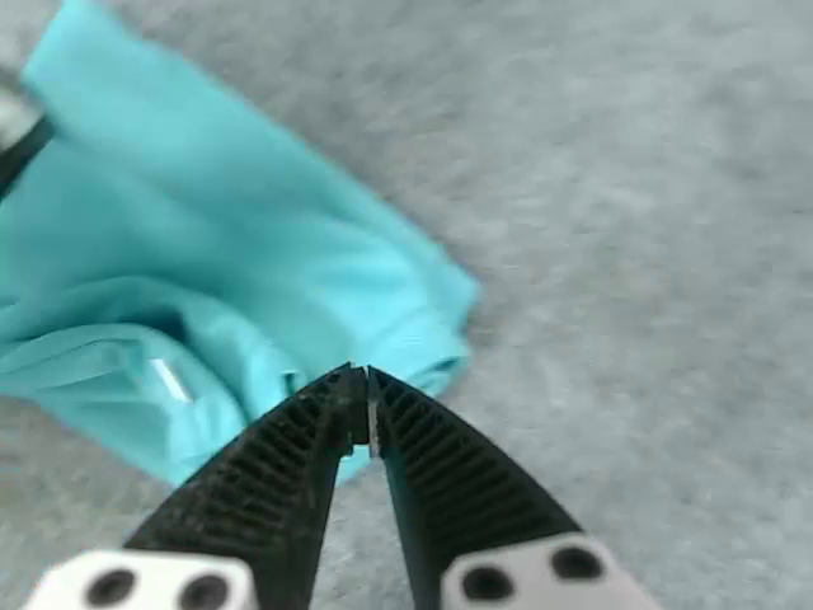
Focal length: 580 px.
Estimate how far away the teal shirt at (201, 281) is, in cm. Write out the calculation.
True size: about 14.5 cm
Edges: (102, 443), (292, 135)
Size in pixels = sqrt((292 - 102)^2 + (443 - 135)^2) = 362 px
Depth = focal length * true size / size in pixels = 580 * 14.5 / 362 = 23.2 cm
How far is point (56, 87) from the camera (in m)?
0.204
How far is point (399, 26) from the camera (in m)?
0.206
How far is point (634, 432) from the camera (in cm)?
25.4
